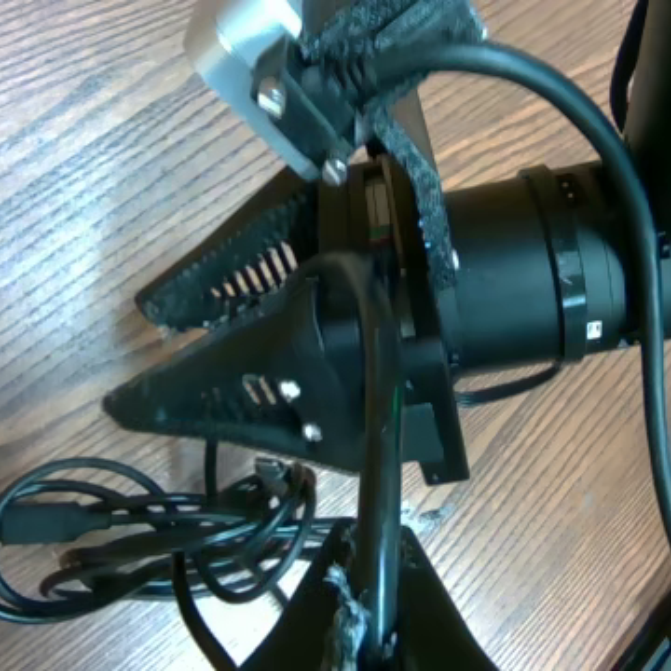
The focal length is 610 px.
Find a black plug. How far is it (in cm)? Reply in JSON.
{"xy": [38, 522], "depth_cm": 26.1}
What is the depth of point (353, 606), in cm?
6.7
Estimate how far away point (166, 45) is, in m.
0.311
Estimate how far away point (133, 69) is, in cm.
30.3
